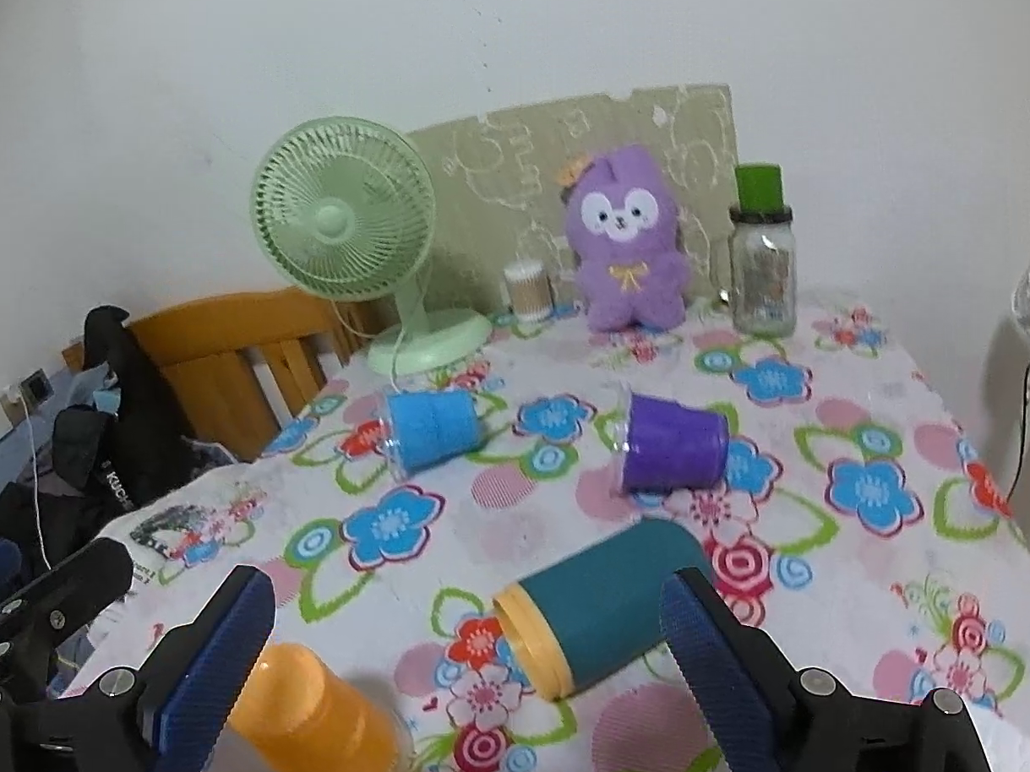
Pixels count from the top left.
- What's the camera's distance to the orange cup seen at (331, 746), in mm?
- 192 mm
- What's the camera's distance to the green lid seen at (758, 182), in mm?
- 421 mm
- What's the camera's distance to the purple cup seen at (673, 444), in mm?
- 321 mm
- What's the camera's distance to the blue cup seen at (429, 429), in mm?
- 426 mm
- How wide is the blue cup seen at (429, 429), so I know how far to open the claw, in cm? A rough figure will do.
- 8 cm
